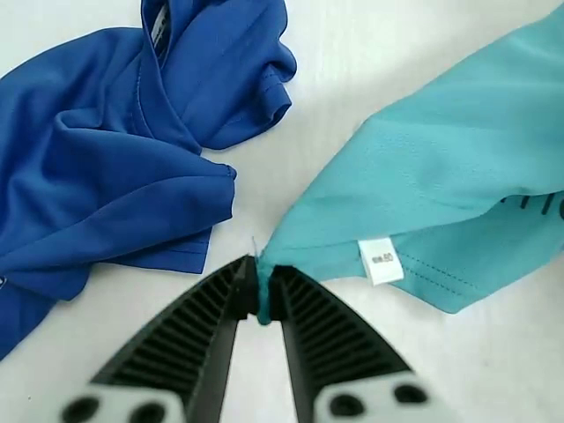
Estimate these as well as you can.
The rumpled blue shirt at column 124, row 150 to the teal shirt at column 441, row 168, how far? Roughly 15 cm
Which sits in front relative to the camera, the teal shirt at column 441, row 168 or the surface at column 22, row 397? The teal shirt at column 441, row 168
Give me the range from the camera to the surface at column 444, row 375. Roughly 19 cm
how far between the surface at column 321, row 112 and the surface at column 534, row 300 Roughly 14 cm
